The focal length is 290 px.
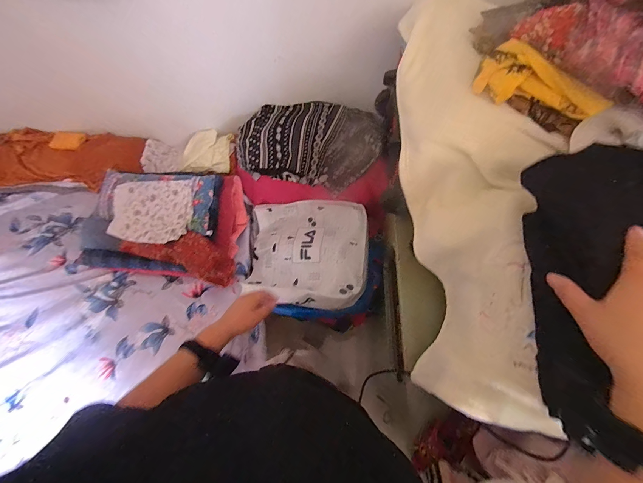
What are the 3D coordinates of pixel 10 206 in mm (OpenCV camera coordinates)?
(-1257, -143, 1155)

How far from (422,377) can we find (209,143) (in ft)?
3.461

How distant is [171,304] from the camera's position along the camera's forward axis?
0.956 m

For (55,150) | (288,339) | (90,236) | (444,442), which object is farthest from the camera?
(288,339)

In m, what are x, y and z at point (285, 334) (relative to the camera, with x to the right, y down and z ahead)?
(-0.201, 0.516, 1.597)

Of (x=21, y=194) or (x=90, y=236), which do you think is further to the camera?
(x=21, y=194)

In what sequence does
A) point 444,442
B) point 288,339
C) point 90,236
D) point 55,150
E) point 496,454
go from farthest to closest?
point 288,339, point 55,150, point 90,236, point 444,442, point 496,454

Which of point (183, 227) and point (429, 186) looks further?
point (183, 227)

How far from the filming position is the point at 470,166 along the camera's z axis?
50.2cm

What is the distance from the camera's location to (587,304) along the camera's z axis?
0.286 meters

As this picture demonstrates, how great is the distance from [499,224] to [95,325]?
1.220m

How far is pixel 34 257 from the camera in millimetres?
1071

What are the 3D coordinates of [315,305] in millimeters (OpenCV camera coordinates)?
(-21, 213, 957)

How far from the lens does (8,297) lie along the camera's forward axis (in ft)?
3.379

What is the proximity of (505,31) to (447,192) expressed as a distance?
280 millimetres

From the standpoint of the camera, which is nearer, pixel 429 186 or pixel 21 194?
pixel 429 186

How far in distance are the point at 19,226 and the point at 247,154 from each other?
0.936 m

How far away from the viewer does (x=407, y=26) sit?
2.064ft

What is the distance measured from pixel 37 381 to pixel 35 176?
81.9 centimetres

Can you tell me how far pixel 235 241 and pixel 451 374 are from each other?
80.3 cm

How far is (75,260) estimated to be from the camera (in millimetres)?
1045

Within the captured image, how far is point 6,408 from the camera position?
89.0 centimetres

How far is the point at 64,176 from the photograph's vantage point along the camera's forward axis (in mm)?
1161
